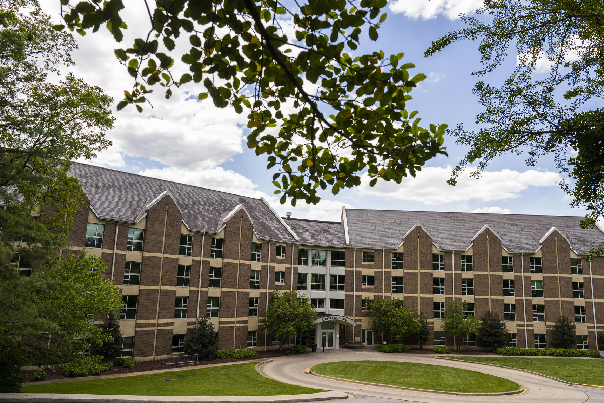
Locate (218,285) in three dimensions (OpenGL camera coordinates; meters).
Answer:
(-7.08, -7.18, -34.14)

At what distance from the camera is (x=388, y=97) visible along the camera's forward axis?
14.0ft

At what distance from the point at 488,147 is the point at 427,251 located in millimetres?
32031

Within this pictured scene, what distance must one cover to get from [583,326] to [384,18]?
4806 centimetres

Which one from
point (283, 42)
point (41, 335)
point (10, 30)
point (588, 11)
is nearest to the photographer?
point (283, 42)

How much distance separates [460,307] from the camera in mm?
38699

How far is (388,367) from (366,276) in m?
12.4

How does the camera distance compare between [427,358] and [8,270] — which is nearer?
[8,270]

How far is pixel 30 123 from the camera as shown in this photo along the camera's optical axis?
15121 millimetres

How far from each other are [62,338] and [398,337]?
3000cm

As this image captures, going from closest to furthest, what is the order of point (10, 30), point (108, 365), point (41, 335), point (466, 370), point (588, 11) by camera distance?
point (588, 11)
point (10, 30)
point (41, 335)
point (108, 365)
point (466, 370)

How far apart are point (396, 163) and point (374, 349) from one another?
37688 mm

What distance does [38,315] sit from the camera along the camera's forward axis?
16795 millimetres

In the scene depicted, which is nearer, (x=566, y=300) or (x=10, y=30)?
(x=10, y=30)

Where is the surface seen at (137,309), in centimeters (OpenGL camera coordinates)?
(-1184, -777, -2902)

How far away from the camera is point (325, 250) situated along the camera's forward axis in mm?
41895

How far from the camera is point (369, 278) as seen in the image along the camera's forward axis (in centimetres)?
4126

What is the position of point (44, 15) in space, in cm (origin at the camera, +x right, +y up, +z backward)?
(-1019, 737, -1582)

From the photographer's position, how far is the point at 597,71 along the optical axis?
11.1m

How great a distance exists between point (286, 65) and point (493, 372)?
31.6 metres

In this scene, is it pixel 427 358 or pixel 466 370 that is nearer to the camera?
pixel 466 370

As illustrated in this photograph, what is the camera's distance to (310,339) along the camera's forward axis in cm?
3856

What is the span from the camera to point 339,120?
15.0 feet
